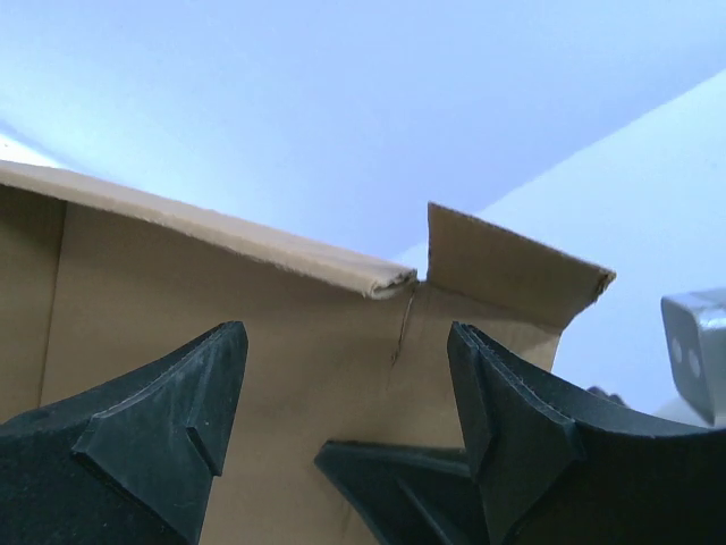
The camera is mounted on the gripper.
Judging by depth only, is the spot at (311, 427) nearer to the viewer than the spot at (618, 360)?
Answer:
yes
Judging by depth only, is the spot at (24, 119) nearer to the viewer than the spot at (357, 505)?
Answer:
no
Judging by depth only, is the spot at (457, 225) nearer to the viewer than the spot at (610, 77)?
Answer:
yes
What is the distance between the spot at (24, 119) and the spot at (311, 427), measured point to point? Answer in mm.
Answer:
465 mm
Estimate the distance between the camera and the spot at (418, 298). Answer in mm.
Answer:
182 mm
